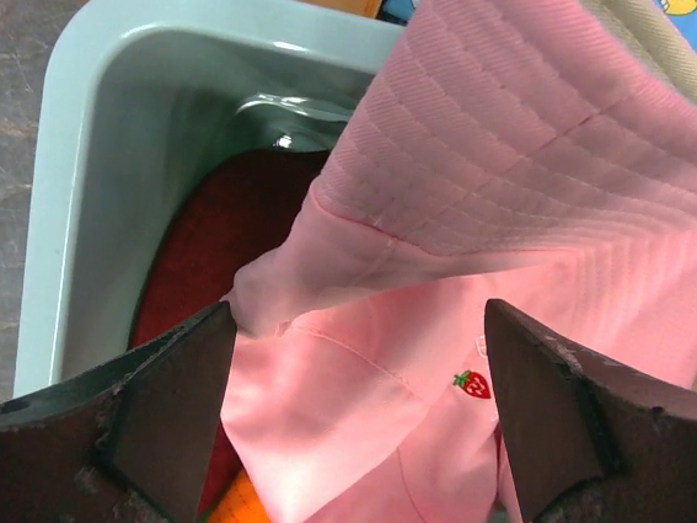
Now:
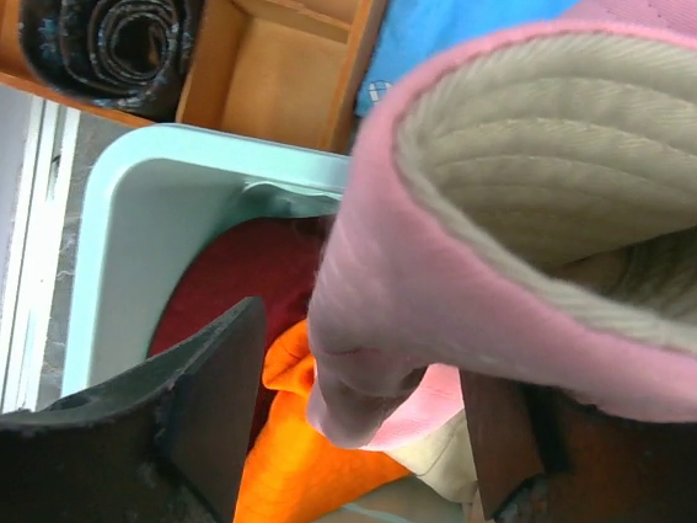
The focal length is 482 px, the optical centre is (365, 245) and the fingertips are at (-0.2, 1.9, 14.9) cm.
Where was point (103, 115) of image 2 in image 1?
out of view
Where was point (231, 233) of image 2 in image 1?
[222, 170]
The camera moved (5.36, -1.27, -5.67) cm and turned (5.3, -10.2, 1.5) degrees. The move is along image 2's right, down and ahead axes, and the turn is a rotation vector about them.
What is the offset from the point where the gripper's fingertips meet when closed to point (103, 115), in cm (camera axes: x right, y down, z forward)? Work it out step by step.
Match in image 1: out of view, so can't triangulate
Depth: about 27.5 cm
Right of the camera: about -15.1 cm
Down from the camera: about -7.5 cm
From the fingertips = (right, down, depth) - fingertips = (-15.1, -7.5, 27.5) - (-0.2, 1.9, 14.9) = (-14.9, -9.4, 12.6) cm
Between the fingers? no
